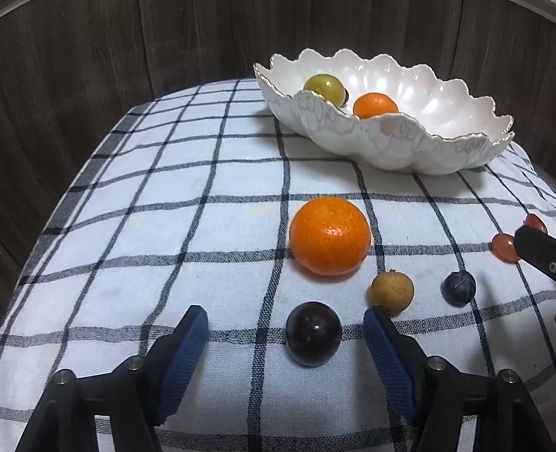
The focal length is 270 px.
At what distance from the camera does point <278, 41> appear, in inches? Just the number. 21.9
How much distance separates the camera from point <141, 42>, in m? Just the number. 0.350
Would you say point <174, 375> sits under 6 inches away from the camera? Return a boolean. True
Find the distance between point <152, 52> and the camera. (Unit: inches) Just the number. 14.8
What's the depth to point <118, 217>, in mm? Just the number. 188
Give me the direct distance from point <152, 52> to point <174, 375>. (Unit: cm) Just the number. 50.9
